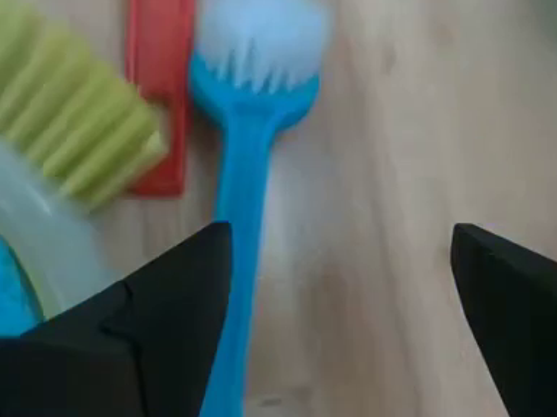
The lateral and vertical move bringing the gripper in line with the teal brush located at (x=245, y=146) is 0.027m to the left and 0.007m up.
From the viewpoint of this photo, the teal brush located at (x=245, y=146) is 0.151m away.
